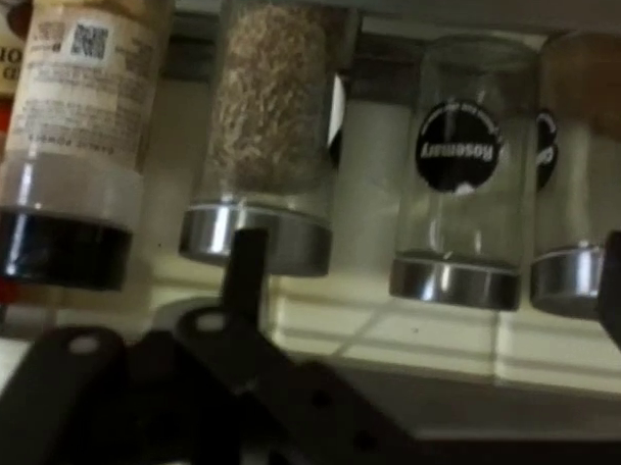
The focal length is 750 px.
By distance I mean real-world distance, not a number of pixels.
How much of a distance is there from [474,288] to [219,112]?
100 mm

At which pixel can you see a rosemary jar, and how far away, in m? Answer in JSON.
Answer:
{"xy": [460, 165], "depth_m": 0.253}

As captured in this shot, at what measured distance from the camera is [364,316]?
0.920 ft

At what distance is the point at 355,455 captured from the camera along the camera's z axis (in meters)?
0.085

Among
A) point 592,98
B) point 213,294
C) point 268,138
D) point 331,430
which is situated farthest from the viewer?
point 213,294

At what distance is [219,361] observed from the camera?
10.9 centimetres

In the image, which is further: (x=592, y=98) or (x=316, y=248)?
(x=592, y=98)

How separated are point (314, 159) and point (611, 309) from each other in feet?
0.295

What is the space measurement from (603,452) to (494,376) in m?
0.186

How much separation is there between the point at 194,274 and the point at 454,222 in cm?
9.7

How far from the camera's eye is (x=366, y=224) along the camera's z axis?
0.287 m

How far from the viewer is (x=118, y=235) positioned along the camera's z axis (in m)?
0.225

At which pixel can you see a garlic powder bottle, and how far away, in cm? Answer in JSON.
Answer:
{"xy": [73, 122], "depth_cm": 21.6}

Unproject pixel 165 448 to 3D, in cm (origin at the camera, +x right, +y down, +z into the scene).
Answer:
(-2.3, 3.4, 11.9)

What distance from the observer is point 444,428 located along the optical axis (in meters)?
0.216

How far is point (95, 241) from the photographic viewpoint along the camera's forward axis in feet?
0.717

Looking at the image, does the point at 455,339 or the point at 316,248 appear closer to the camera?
the point at 316,248

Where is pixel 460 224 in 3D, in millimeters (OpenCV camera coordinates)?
(49, -3, 250)

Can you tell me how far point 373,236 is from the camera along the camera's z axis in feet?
0.939
